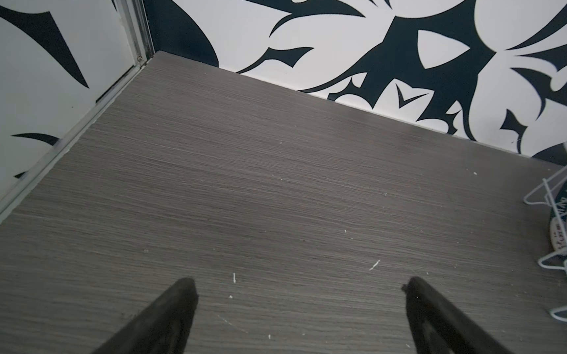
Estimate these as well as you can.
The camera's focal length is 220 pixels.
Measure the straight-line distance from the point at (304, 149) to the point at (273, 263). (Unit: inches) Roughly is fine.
8 in
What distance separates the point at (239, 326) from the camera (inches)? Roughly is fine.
9 in
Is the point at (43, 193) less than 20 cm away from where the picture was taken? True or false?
False
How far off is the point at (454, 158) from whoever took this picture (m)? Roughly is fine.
0.48 m
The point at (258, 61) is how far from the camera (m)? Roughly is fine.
0.49 m
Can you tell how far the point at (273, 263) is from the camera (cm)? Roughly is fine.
28 cm
